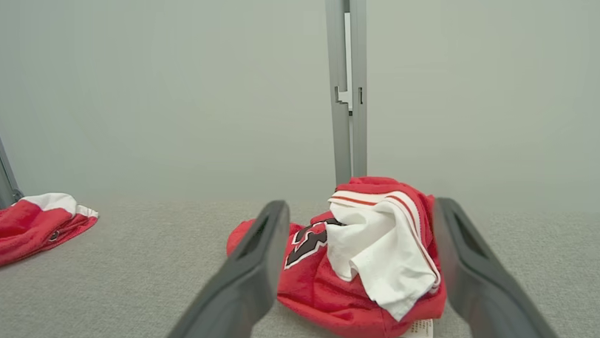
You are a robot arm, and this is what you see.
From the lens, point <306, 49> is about 0.800 metres away.
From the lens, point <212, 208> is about 0.565 metres away.
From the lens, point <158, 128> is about 0.974 metres away.
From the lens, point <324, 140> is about 0.853 metres away.
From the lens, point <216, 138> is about 0.935 metres away.
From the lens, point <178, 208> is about 0.578 metres away.
